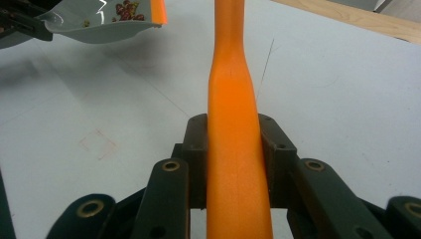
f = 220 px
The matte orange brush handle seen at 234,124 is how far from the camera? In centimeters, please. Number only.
9.0
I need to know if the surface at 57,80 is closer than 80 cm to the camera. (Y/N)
Y
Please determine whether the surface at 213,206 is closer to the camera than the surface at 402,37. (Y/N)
Y
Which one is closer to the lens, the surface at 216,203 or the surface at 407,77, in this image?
surface at 216,203
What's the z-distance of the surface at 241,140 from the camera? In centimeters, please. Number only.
8.6
